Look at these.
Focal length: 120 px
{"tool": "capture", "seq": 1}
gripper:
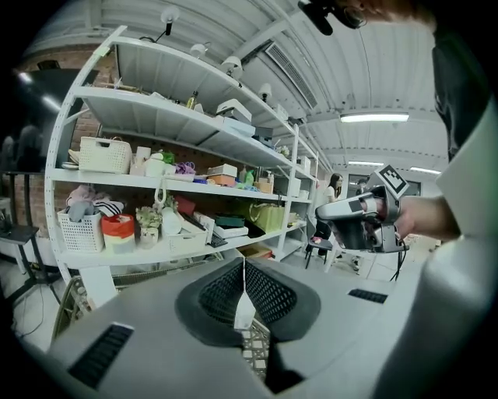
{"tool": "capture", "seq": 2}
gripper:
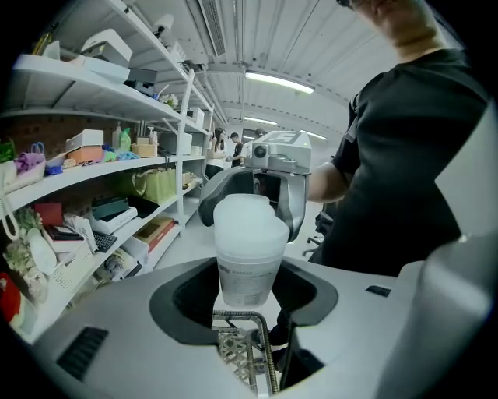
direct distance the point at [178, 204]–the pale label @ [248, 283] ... 143.8 centimetres
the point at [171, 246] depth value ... 127.3 centimetres
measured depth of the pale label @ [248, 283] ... 7.6 centimetres
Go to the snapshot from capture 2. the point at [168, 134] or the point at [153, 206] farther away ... the point at [168, 134]
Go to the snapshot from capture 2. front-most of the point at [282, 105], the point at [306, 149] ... the point at [306, 149]
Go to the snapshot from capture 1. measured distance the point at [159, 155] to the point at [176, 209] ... 39.1 centimetres
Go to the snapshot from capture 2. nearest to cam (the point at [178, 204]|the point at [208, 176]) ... the point at [178, 204]
